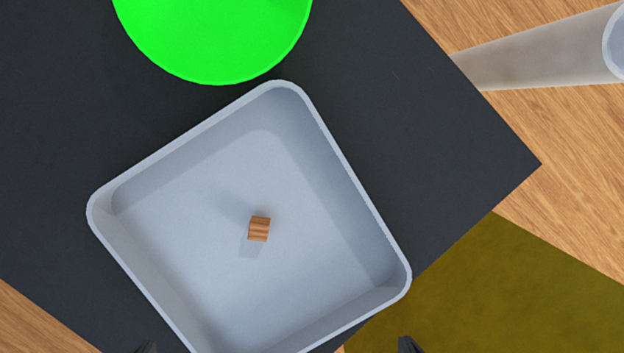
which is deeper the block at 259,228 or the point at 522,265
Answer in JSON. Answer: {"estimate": "point at 522,265"}
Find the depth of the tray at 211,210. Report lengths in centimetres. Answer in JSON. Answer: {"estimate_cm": 41.0}
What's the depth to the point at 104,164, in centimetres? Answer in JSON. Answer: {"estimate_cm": 39.7}
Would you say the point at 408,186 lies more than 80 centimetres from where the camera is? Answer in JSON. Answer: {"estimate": false}
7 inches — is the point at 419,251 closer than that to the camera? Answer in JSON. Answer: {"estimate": false}
